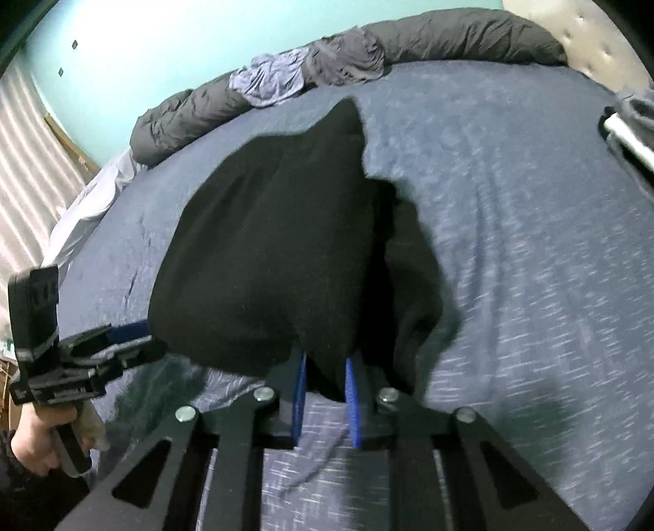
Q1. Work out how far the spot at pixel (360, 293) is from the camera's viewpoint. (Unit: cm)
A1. 11

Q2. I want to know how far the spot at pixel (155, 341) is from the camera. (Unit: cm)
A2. 16

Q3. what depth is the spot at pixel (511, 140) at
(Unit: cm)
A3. 24

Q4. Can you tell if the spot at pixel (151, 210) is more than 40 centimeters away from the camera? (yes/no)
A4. yes

